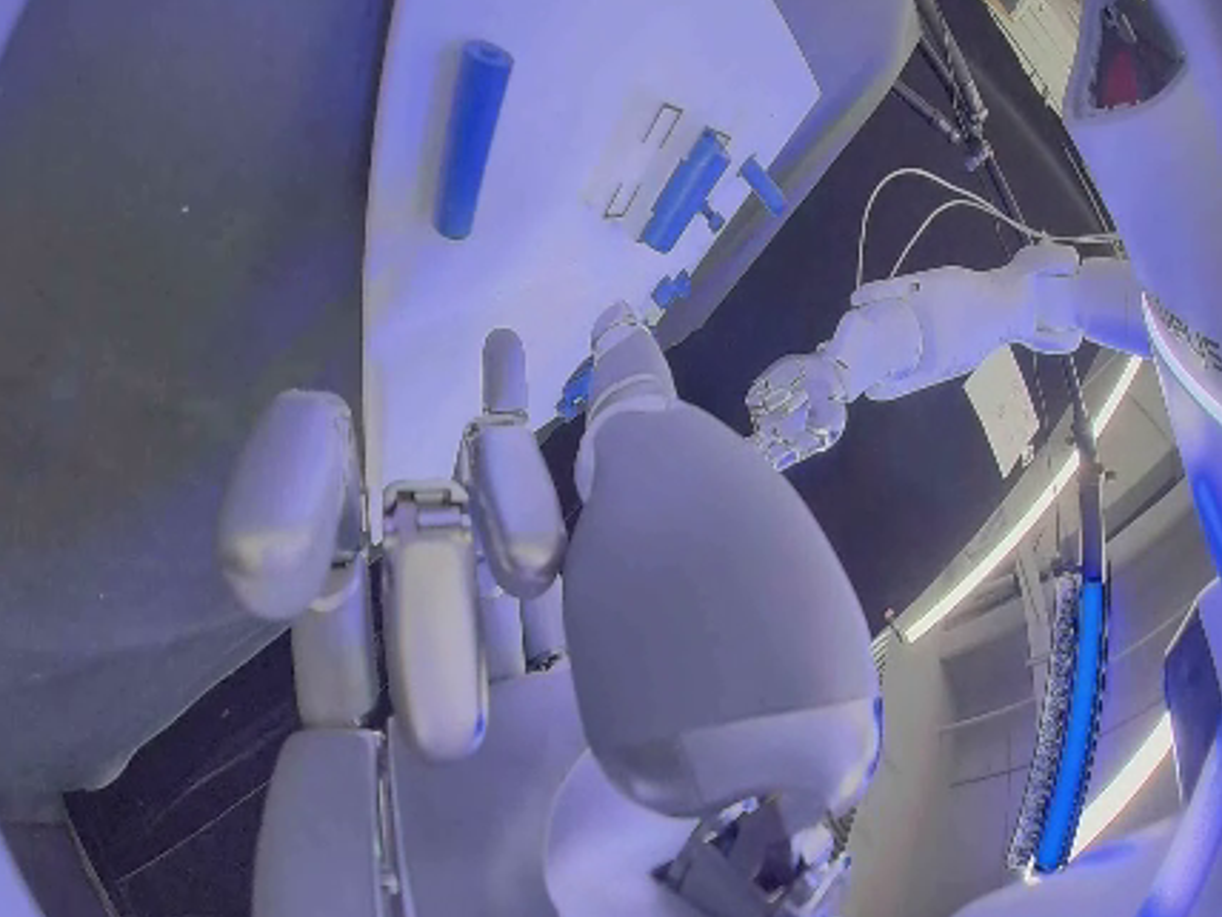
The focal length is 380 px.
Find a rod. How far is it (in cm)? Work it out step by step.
Location: (472, 135)
Edge pixels: (445, 238), (489, 43)
Size in the image = √((489 - 445)² + (238 - 43)²) = 200 px
True size ≈ 5.0 cm
Distance from the camera = focal length · true size / size in the image = 380 · 5.0 / 200 = 9.5 cm
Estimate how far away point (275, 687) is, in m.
0.582
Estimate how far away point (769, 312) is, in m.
0.852
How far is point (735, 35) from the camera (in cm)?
14.3
